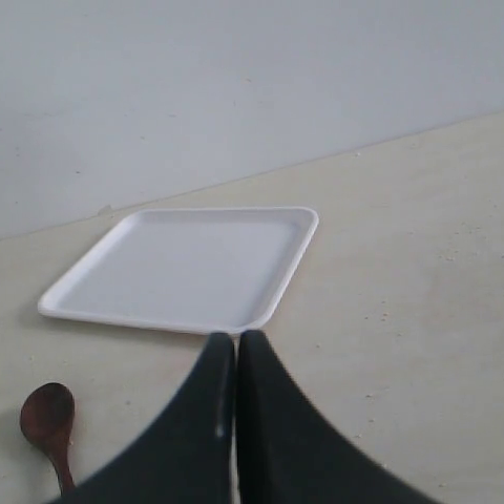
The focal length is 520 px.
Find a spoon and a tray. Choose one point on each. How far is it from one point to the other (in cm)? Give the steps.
Spoon: at (49, 415), depth ≈ 38.9 cm
Tray: at (189, 263), depth ≈ 54.2 cm
Offset across the image ≈ 13.7 cm
Depth offset = 54.2 - 38.9 = 15.3 cm
Straight-line distance = √(offset across the image² + depth offset²) = √(13.7² + 15.3²) = 20.5 cm
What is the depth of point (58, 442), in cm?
37.0
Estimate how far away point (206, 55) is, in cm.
60.8
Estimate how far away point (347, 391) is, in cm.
35.3
